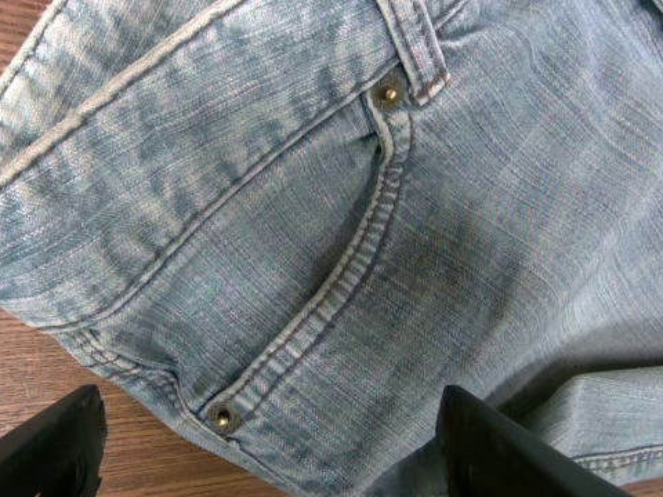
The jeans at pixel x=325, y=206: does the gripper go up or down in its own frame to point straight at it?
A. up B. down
A
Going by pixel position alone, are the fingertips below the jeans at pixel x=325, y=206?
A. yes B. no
A
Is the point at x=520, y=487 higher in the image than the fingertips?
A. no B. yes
A
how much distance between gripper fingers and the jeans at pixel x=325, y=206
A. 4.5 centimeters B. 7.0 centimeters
B
